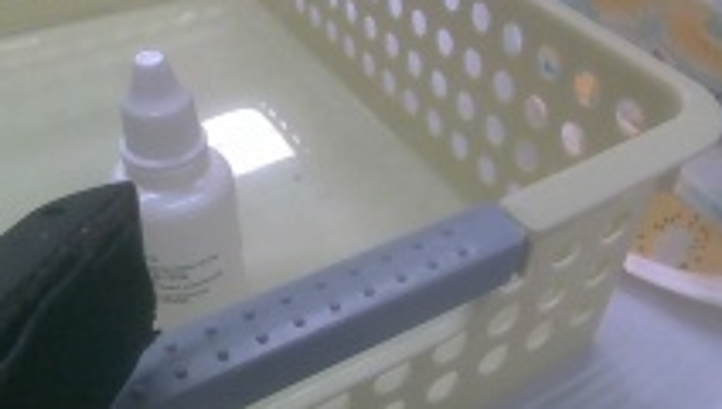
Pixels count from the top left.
As for the bottle at x=171, y=182 and pixel x=417, y=59, the farther away is pixel x=417, y=59.
Comparing how far pixel x=263, y=369 and pixel x=134, y=39 are from the camera, the nearer is pixel x=263, y=369.
Depth-wise, of pixel x=464, y=18 and pixel x=325, y=42, the nearer is pixel x=464, y=18.
From the viewpoint of this photo, pixel x=127, y=42 is 338 mm away.
The camera sees pixel x=257, y=22 at a depth of 353 mm.
The distance from pixel x=263, y=369 to the bottle at x=171, y=182 is 78 mm.
